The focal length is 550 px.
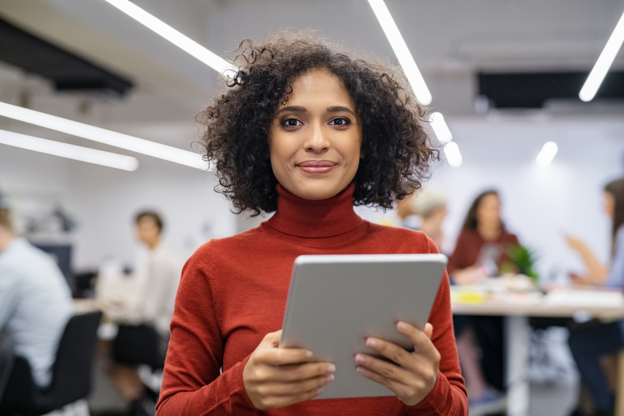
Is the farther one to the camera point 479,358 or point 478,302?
point 479,358

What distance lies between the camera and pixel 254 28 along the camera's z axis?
5.98 meters

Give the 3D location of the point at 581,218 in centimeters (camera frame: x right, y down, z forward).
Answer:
(434, 16, 890)

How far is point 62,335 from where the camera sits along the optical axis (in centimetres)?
291

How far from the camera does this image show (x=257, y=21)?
5.95m

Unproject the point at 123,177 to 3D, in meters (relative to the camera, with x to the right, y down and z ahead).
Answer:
(-3.50, -0.57, 10.26)

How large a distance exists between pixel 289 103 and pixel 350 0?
201 inches

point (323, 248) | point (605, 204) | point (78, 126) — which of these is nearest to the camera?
point (323, 248)

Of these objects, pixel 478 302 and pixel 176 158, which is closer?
pixel 478 302

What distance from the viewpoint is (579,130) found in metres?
8.41

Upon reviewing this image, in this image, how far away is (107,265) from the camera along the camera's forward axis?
789 cm

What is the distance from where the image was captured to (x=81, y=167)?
34.2ft

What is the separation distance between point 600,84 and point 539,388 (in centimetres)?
321

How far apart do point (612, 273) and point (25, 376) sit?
3628mm

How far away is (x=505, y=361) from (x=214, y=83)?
4498mm

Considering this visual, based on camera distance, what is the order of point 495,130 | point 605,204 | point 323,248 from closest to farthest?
point 323,248 → point 605,204 → point 495,130

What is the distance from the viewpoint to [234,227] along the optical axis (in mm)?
6914

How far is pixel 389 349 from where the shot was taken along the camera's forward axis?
776 millimetres

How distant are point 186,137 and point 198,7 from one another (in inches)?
156

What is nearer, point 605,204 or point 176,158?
point 605,204

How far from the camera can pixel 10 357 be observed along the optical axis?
9.08 feet

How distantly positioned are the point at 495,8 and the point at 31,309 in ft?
16.3

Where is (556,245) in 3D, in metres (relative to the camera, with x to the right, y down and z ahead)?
(3.92, 0.60, 8.87)
